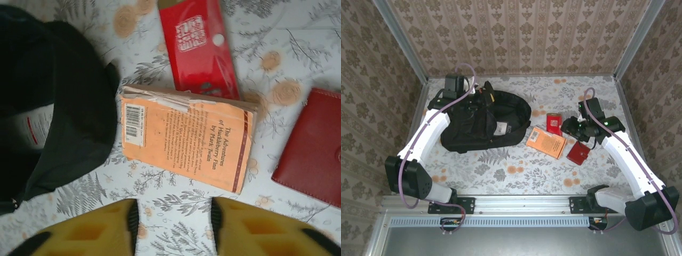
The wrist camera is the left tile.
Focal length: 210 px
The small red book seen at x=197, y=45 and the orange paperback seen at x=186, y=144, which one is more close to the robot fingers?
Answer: orange paperback
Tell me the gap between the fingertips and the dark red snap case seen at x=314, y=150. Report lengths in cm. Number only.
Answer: 17.8
